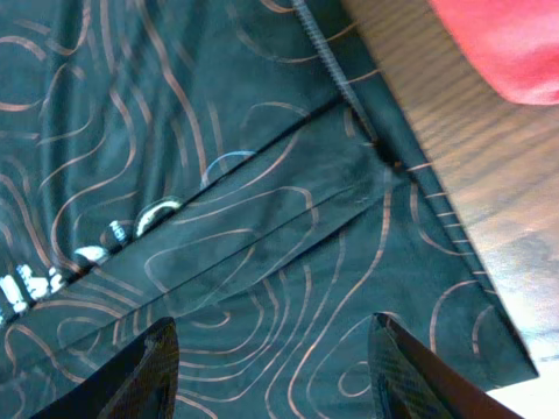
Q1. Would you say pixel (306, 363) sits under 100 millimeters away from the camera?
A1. no

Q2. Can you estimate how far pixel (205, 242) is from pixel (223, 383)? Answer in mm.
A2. 94 millimeters

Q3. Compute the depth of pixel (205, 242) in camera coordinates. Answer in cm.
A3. 21.5 centimeters

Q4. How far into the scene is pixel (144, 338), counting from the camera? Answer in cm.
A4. 7.8 centimeters

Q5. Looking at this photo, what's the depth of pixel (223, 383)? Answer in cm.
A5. 23.7 centimeters

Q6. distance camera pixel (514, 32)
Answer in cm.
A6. 15.2 centimeters

